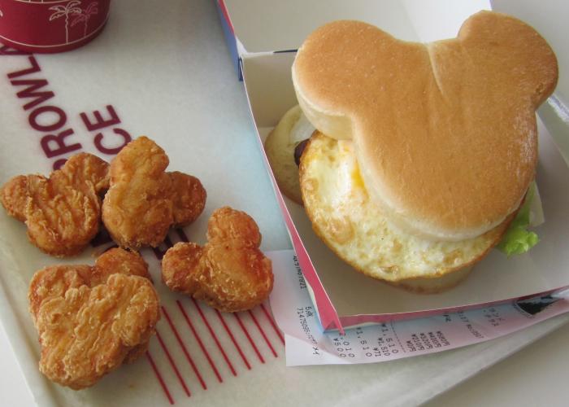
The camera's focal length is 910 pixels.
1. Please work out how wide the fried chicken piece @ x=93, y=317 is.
52 mm
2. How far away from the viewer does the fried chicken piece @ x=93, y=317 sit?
361 mm
